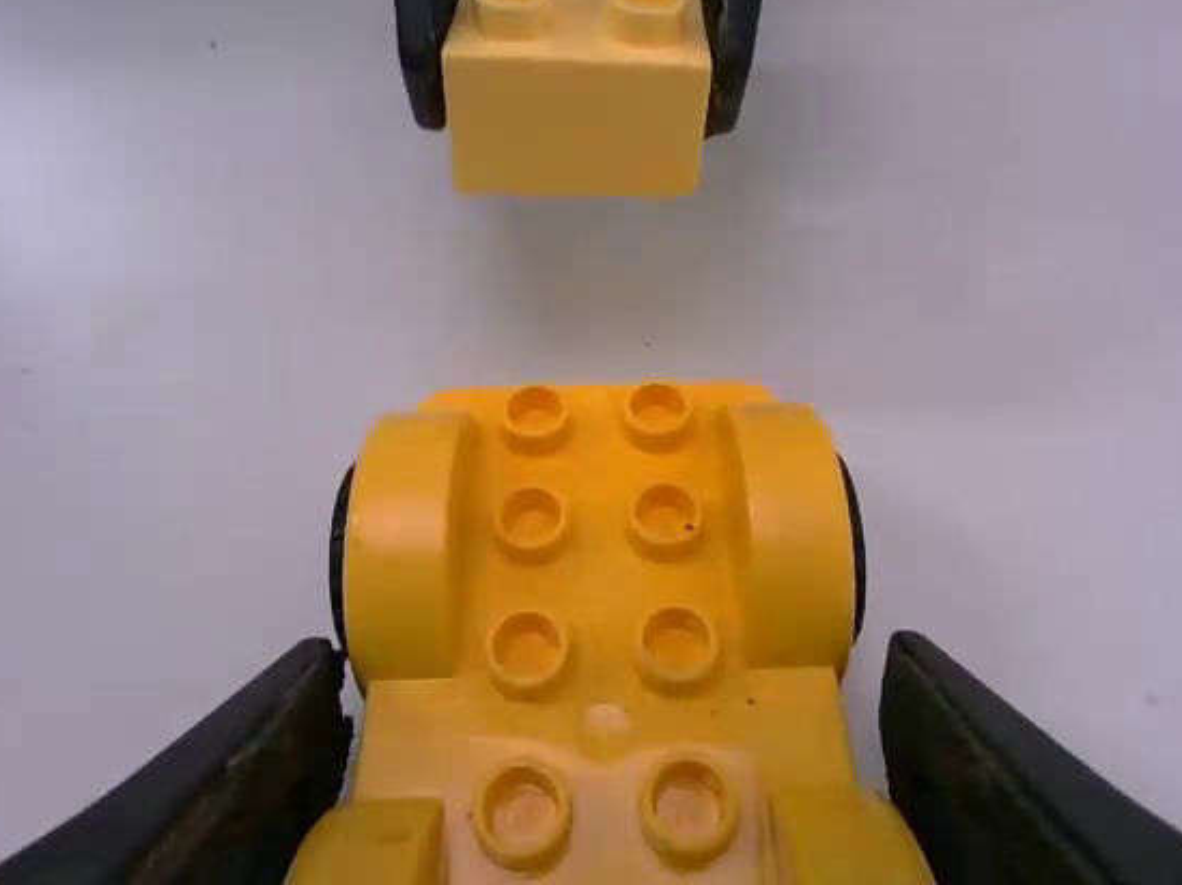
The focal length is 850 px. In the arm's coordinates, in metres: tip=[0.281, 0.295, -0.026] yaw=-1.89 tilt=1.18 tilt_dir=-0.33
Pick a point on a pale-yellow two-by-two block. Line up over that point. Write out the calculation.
Pale-yellow two-by-two block: at (575, 138)
Going straight down, the gripper lands at: (616, 687)
Offset right in the image ≈ -0.005 m
Offset up in the image ≈ 0.054 m
Image right, in the arm's axes = (cos(yaw), sin(yaw)) = (cos(-1.89), sin(-1.89)) = (-0.314, -0.949)
Image up, in the arm's axes = (-sin(yaw), cos(yaw)) = (0.949, -0.314)
Move = offset right · image right + offset up · image up = -0.005 · (-0.314, -0.949) + 0.054 · (0.949, -0.314) = (0.053, -0.012) m
Target = tip + move = (0.281, 0.295) + (0.053, -0.012) = (0.334, 0.283) m
Length of the move = √(0.053² + (-0.012)²) = 0.054 m
Lined up to begin with (within 0.02 m)? 0.054 ≥ 0.02, so no
